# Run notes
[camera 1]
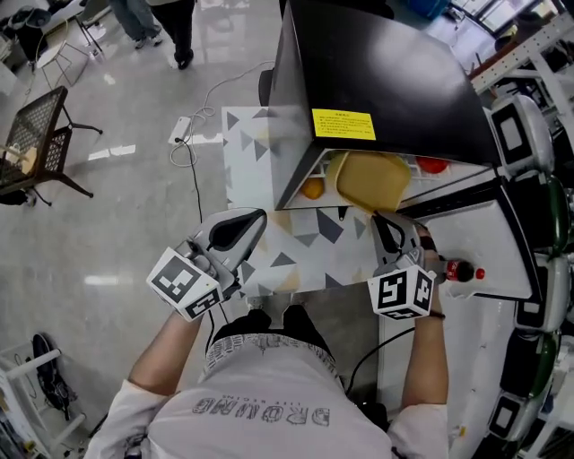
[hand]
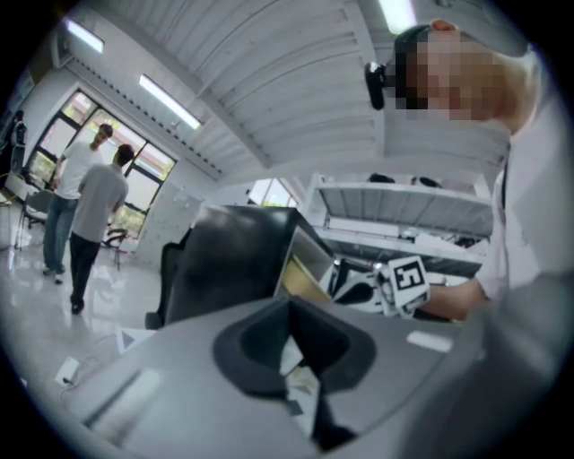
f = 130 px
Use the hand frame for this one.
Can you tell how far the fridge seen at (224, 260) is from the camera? 24.6 centimeters.
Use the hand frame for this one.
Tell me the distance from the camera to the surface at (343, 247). 106.8 centimeters.
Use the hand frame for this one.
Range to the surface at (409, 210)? 92.8 centimeters.
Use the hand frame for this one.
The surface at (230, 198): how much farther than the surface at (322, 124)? 240.4 centimeters.
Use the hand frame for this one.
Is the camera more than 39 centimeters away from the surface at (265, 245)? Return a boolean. False
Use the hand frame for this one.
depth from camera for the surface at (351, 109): 115.7 centimeters.
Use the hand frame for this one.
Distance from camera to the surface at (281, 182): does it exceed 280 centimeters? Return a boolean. True
